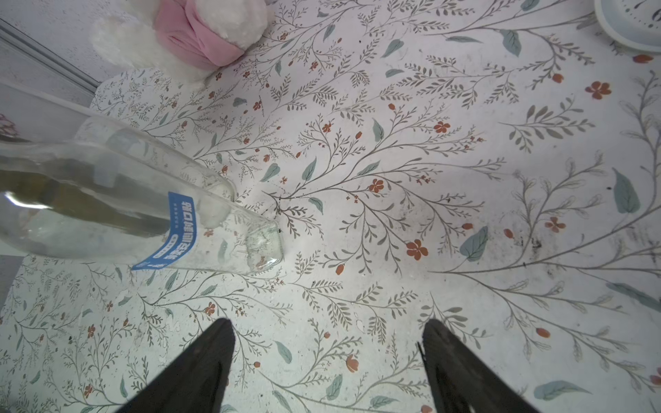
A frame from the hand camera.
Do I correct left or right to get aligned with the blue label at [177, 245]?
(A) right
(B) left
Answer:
B
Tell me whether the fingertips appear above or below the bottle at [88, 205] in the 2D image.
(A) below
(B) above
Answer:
A
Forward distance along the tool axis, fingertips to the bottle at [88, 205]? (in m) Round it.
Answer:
0.05 meters
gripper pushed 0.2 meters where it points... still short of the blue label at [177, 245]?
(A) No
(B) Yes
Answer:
A
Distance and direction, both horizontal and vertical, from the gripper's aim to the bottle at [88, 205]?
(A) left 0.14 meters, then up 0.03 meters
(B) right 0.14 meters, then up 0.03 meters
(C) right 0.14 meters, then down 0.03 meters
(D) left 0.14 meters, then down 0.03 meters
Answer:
A
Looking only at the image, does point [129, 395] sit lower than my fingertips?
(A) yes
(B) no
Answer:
A
